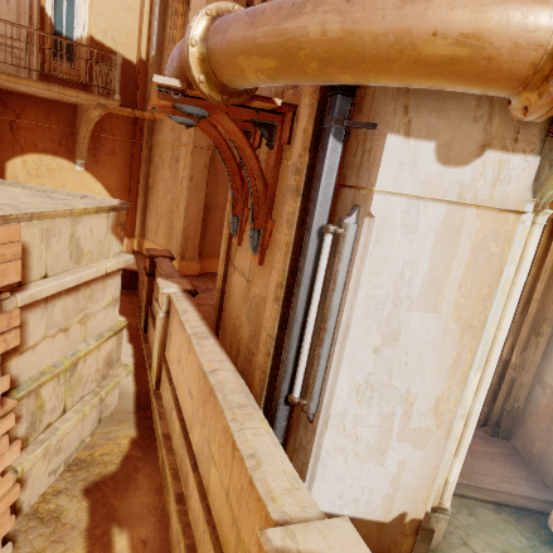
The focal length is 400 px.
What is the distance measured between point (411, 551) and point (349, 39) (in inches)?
157

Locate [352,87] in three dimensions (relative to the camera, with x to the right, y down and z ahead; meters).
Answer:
(0.51, -1.32, 2.89)

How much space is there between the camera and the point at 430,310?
10.1 feet

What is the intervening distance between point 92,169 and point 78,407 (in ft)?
29.2

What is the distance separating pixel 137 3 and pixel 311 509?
14340 millimetres

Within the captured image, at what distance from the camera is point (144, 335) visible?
344 inches

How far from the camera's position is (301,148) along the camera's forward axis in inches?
128

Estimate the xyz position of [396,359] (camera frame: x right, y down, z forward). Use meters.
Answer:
(0.90, 0.64, 3.18)

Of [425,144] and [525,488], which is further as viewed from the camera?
[525,488]

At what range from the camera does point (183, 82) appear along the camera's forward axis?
3332 mm

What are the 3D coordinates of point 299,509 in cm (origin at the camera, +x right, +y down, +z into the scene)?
(13, 145, 251)

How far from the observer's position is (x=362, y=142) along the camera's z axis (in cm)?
312

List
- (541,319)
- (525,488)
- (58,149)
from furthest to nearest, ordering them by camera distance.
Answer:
(58,149) > (541,319) > (525,488)

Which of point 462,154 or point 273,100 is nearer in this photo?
point 462,154

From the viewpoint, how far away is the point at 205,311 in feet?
29.8

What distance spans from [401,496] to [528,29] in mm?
3343

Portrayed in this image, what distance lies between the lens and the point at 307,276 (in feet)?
10.5

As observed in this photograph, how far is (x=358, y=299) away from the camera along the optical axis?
3083mm

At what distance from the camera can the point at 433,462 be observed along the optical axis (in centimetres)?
337

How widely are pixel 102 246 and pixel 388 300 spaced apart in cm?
464

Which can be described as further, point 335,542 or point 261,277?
point 261,277

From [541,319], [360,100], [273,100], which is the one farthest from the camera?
[541,319]

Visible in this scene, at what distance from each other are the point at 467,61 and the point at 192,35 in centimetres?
197
